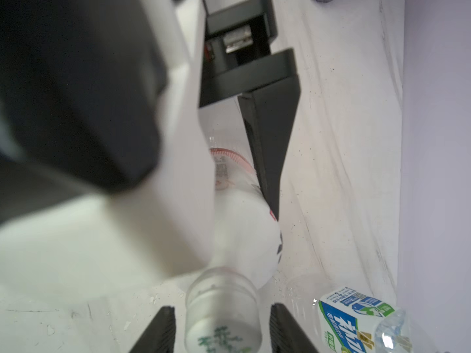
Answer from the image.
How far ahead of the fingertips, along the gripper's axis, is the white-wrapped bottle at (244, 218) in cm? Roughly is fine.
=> approximately 3 cm
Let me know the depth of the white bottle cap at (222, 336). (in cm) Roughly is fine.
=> approximately 8 cm
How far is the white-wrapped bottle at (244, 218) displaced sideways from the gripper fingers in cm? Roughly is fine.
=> right 1 cm
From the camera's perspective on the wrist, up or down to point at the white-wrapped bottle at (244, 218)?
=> up
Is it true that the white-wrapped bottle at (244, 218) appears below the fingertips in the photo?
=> no
